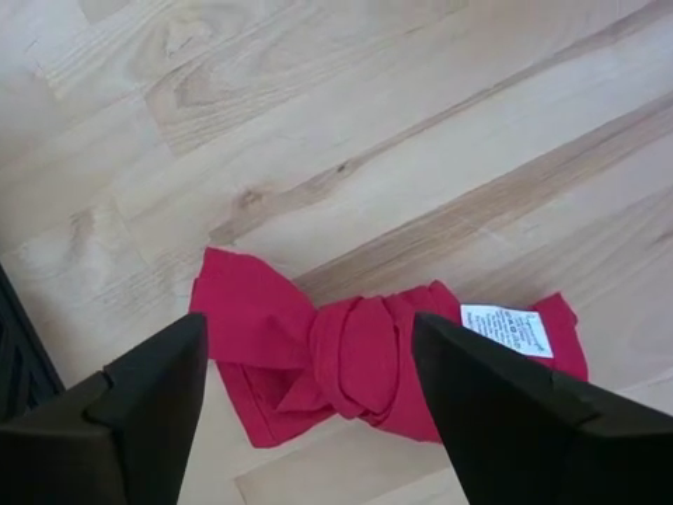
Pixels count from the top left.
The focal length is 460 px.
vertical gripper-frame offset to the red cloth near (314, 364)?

72mm down

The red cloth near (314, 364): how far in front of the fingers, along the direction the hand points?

About 98mm

